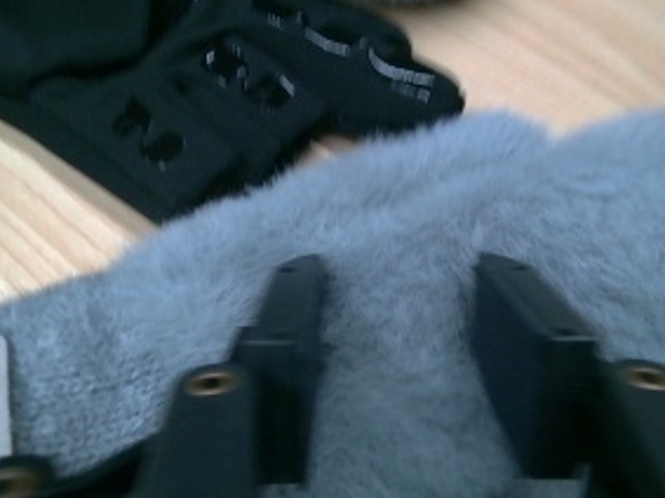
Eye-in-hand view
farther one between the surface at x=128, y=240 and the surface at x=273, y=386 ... surface at x=128, y=240
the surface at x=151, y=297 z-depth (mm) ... 102
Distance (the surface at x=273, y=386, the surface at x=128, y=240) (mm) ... 91
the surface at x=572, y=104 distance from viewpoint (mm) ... 157
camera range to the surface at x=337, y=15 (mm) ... 157
